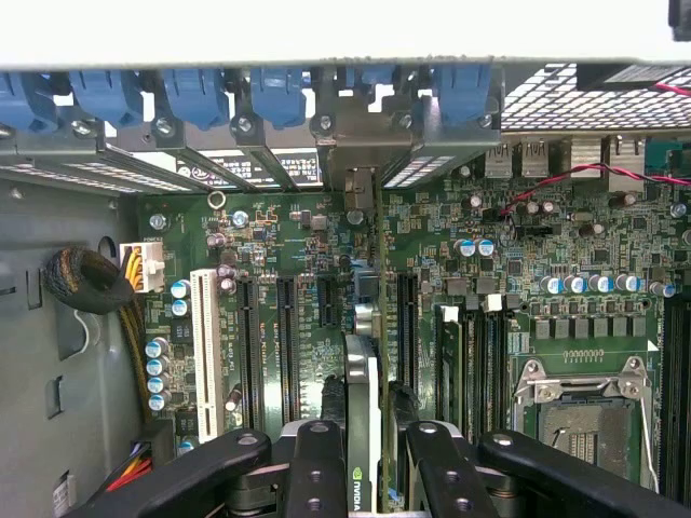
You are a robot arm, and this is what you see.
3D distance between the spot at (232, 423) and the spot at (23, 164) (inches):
6.0
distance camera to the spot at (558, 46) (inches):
2.7
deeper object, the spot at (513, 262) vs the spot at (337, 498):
spot at (513, 262)
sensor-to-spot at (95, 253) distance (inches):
6.9
